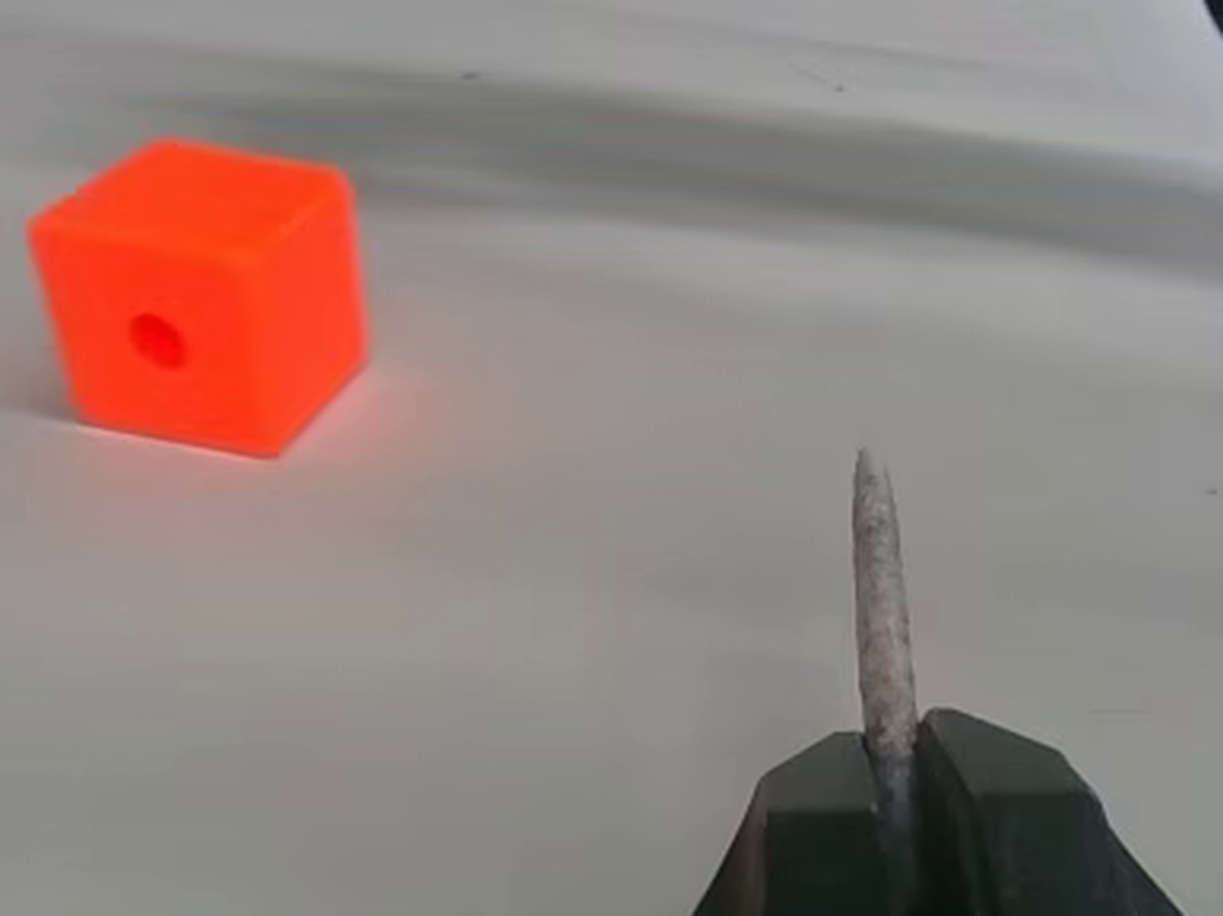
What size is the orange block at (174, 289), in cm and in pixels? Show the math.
True size ~ 4.0 cm
Opposite edges: (39, 266), (364, 323)
Apparent size = sqrt((364 - 39)**2 + (323 - 266)**2) = 330 px
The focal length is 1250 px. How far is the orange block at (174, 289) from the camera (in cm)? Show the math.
Distance = focal length * true size / apparent size = 1250 * 4.0 / 330 = 15.2 cm
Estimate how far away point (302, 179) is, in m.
0.16
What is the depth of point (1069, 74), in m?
0.35
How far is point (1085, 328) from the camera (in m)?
0.23
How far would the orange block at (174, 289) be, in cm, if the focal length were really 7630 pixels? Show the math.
Distance = focal length * true size / apparent size = 7630 * 4.0 / 330 = 92.5 cm
